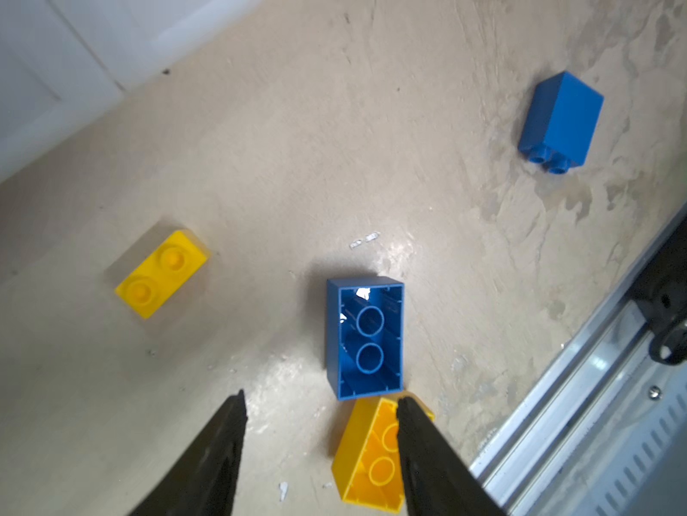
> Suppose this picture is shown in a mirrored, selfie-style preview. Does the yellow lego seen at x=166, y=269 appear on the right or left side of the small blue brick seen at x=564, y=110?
right
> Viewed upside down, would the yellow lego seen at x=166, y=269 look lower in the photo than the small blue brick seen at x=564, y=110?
no
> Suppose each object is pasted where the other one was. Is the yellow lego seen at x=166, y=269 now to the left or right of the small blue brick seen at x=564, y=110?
right
